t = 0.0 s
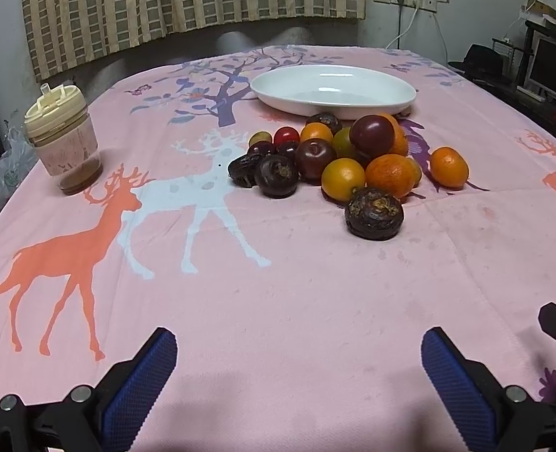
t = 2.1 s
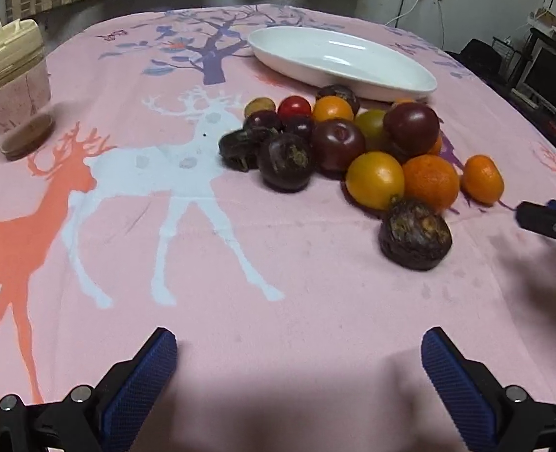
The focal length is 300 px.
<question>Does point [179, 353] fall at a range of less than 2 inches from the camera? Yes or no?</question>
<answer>No</answer>
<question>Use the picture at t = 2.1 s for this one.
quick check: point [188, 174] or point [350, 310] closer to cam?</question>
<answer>point [350, 310]</answer>
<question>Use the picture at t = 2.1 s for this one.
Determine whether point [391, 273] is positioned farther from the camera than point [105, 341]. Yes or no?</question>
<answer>Yes</answer>
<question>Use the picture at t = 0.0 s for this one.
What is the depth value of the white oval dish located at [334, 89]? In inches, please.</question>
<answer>18.9</answer>
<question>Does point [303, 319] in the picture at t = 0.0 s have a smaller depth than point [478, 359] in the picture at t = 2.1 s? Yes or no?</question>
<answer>No</answer>
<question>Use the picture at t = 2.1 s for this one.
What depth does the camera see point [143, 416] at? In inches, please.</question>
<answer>2.9</answer>
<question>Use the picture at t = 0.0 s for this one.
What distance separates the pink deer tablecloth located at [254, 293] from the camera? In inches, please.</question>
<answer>7.4</answer>
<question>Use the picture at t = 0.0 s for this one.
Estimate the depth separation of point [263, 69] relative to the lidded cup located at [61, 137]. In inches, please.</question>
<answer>13.1</answer>
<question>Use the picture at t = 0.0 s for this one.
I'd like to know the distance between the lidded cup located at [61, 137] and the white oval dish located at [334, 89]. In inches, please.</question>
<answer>16.7</answer>
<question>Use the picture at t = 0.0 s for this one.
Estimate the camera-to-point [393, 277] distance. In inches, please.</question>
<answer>7.4</answer>
